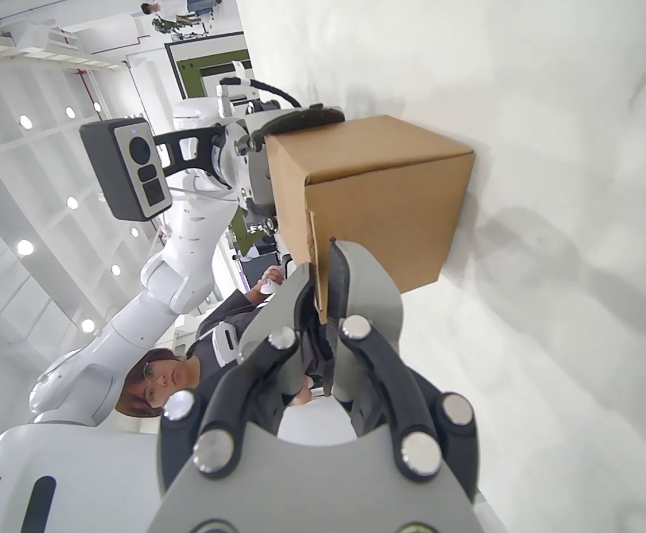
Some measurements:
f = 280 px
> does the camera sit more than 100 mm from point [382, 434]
No.
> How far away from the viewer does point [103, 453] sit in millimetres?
351 mm.
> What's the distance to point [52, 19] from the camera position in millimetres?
3792 mm.
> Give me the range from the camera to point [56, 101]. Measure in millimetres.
4849 mm.
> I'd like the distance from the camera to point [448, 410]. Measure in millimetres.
66 mm.
